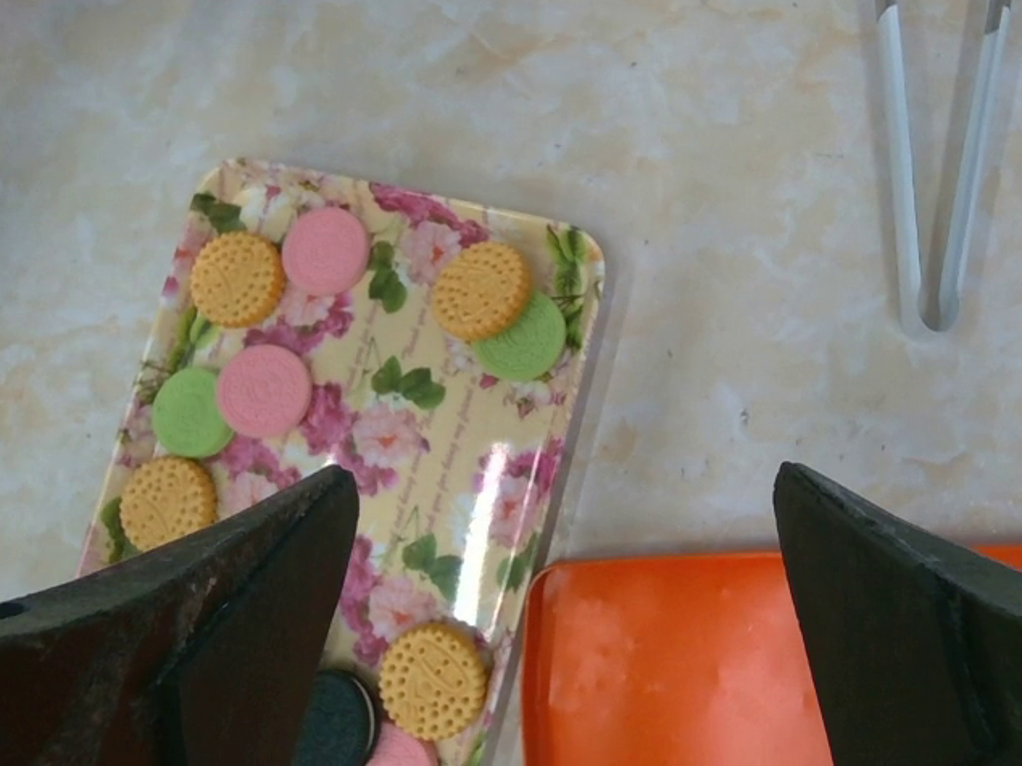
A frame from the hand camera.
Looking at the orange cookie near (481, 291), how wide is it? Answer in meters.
Approximately 0.048 meters.
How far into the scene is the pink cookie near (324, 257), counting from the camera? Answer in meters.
The depth is 0.341 meters.
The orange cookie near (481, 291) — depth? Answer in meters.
Approximately 0.313 meters.
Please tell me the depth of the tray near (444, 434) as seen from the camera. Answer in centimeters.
Roughly 32.7 centimeters.
